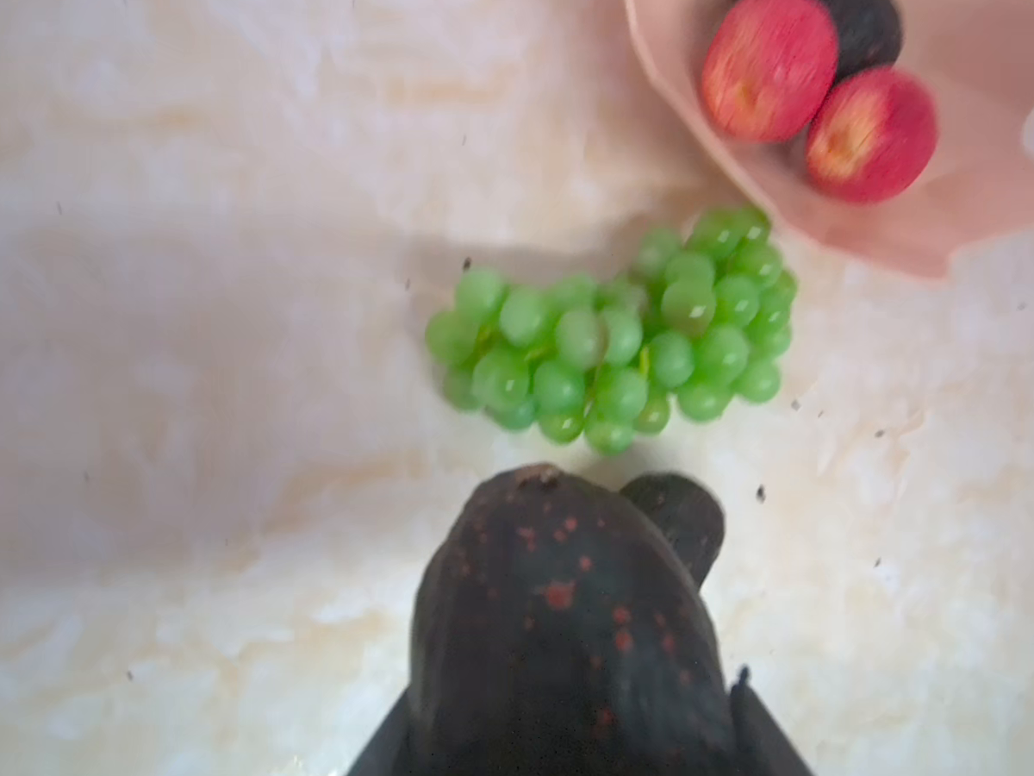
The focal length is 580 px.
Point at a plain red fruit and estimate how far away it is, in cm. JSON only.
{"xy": [772, 58], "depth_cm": 23.5}
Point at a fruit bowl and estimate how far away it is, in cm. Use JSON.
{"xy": [990, 33], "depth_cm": 30.1}
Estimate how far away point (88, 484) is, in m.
0.183
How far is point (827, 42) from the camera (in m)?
0.241
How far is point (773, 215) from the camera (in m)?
0.217
